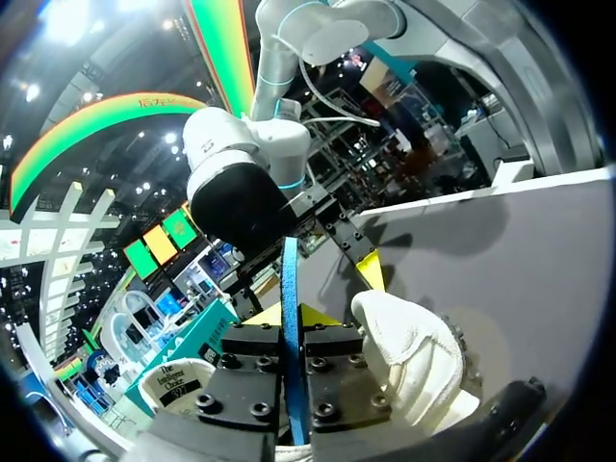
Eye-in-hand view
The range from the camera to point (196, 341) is 36.7 cm.
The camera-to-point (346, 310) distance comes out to 32.8 cm.
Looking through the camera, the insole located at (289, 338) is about 8.3 cm away.
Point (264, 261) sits 18.7 cm from the camera.
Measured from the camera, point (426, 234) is 32.6 cm away.
